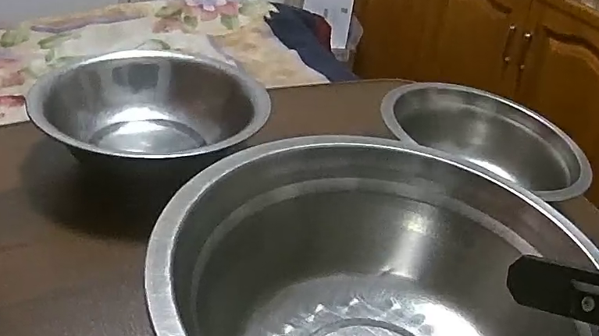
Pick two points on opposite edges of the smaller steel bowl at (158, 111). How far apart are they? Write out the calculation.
Physical span ≈ 12.4 cm
Edges: (27, 112), (269, 112)
Apparent span = 269 - 27 = 242 px
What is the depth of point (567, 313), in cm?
16.2
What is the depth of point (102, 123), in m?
0.327
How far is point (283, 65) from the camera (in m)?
1.114
